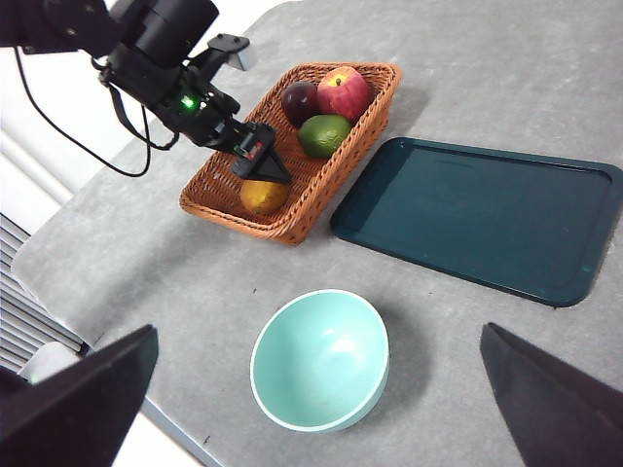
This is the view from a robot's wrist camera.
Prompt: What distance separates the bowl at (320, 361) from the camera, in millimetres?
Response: Roughly 403 mm.

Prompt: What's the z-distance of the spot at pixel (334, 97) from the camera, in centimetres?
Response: Roughly 55.3 cm.

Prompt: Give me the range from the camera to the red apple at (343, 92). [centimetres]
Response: Roughly 54.9 cm.

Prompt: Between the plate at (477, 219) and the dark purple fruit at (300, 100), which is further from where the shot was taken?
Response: The dark purple fruit.

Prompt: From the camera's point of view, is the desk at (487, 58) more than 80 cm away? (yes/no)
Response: No.

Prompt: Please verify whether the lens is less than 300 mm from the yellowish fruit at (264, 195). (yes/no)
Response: No.

